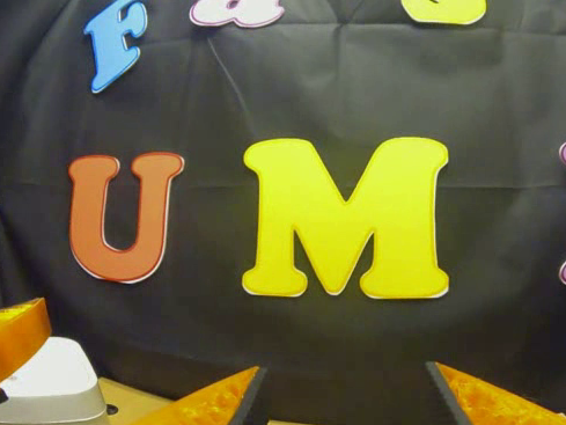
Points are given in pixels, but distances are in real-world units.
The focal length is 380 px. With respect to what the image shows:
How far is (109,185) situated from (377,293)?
585 mm

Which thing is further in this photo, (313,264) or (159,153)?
(159,153)

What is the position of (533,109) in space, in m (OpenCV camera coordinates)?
(0.472, -0.228, 0.569)

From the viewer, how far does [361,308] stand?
0.585 metres

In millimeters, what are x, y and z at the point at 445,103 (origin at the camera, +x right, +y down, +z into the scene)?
(288, -227, 601)

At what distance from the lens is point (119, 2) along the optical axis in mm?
845

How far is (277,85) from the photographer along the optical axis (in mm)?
677

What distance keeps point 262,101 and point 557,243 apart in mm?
623

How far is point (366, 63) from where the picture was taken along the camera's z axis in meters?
0.651

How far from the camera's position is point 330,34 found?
2.251 feet

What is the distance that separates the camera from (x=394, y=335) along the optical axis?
0.572 metres

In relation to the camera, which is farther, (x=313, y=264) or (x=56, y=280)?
(x=56, y=280)

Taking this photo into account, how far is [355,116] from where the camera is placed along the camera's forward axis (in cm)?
62.7

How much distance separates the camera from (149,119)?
0.735 m

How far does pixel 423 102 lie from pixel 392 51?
147 millimetres

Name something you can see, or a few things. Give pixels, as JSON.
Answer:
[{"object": "bin", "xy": [51, 386]}]

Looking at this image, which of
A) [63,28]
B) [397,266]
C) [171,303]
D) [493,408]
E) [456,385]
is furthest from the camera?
[63,28]

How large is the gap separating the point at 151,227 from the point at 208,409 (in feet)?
2.047
